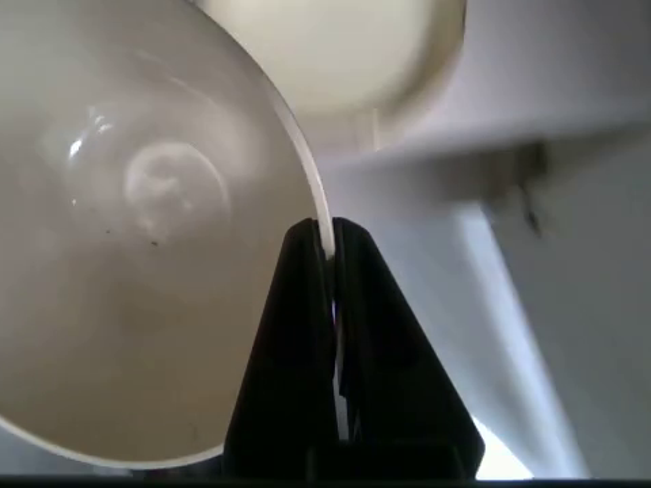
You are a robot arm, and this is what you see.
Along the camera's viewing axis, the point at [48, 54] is 14.4 centimeters out.
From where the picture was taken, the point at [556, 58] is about 26.9 centimeters away.
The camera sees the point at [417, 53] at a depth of 27.5 centimeters.
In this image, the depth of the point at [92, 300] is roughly 17.6 centimeters.
